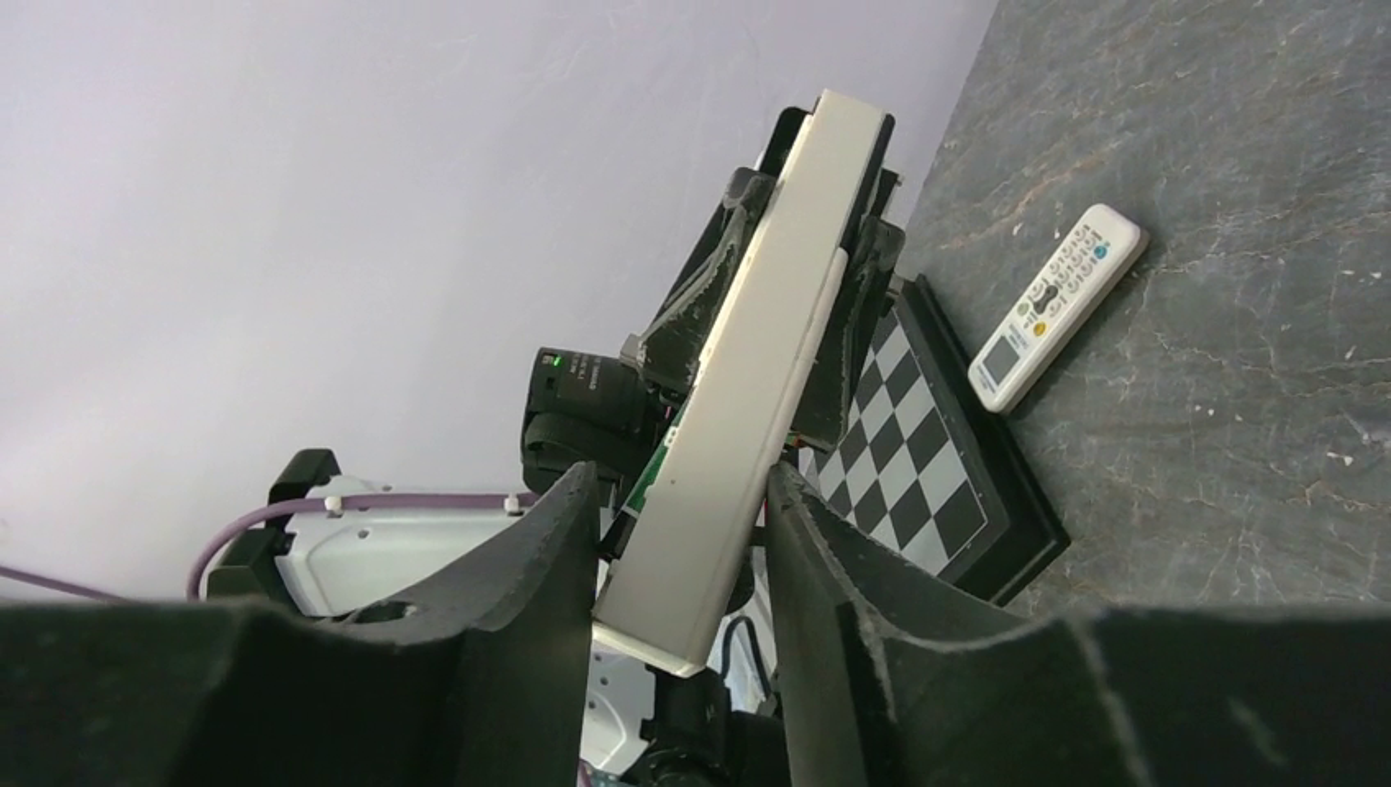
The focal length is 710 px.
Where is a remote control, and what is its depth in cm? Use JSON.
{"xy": [1103, 245], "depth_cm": 39.0}
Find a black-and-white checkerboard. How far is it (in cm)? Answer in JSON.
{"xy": [891, 479], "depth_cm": 48.9}
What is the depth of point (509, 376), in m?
0.739
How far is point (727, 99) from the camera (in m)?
0.713
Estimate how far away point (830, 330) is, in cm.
18.3
